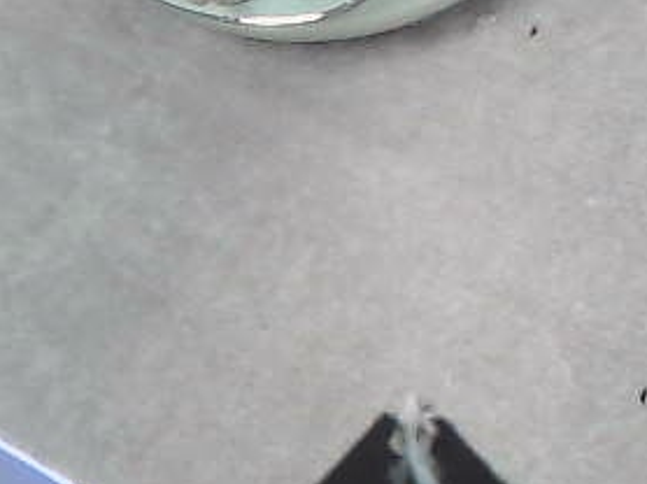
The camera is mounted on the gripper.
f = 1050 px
Camera-to-point at (87, 236) range, in centimeters? Roughly is fine. around 45cm
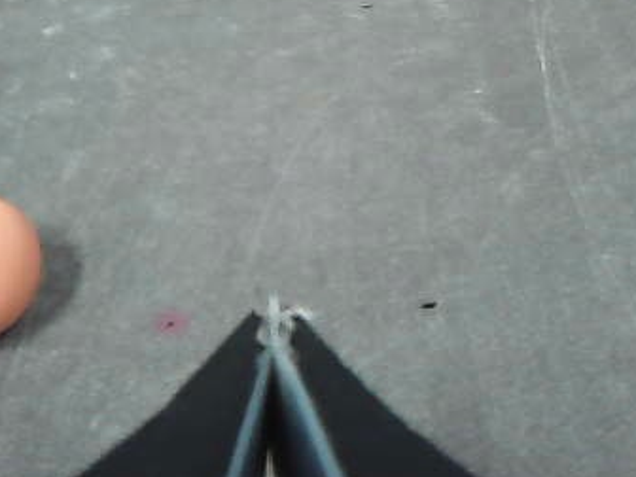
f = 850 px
Camera-to-point at (125, 394) range, in centimeters? Roughly is fine. around 28cm
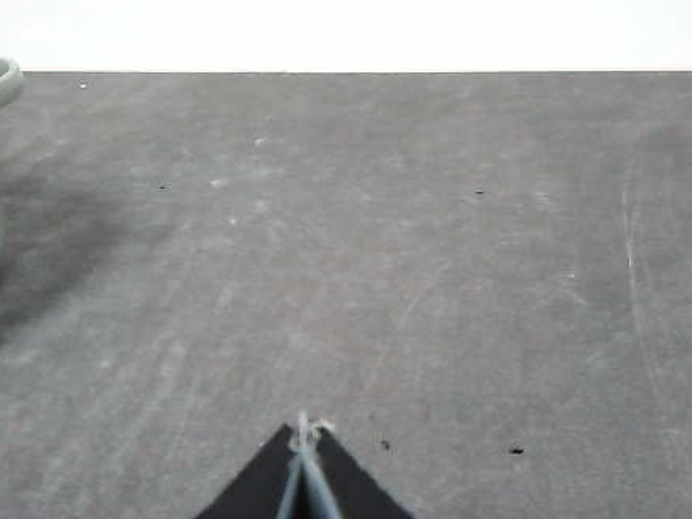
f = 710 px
Camera-to-point at (82, 438) range, in centimeters? Roughly is fine. around 29cm
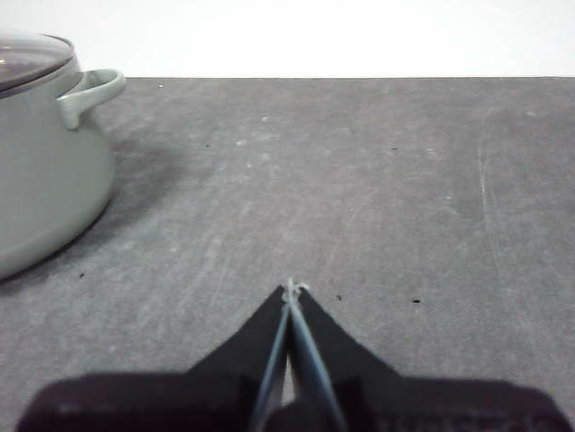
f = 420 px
Camera-to-point at (202, 69) range, in centimeters? Roughly is fine. around 75cm
